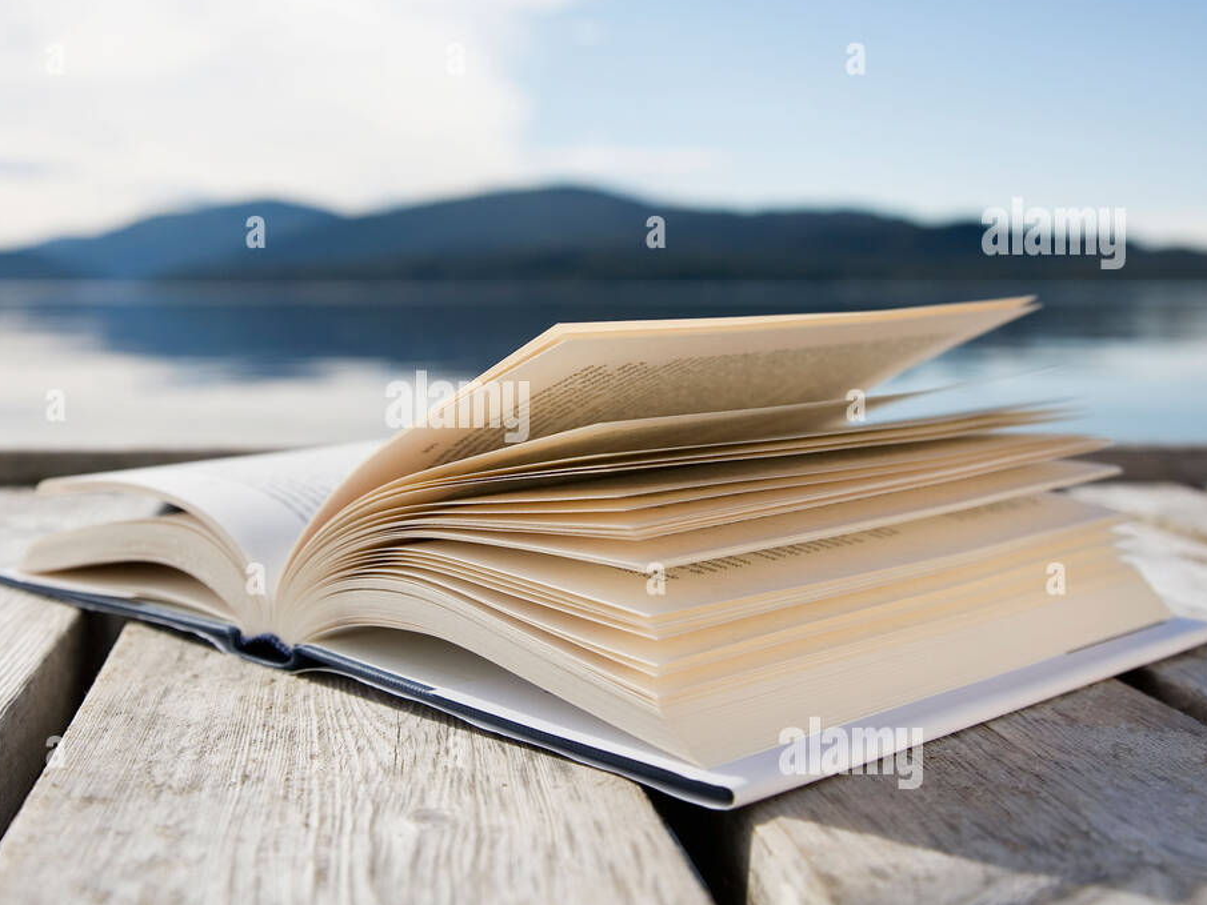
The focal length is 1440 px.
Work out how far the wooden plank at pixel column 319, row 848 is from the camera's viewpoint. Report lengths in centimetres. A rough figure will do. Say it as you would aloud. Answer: twenty-six centimetres
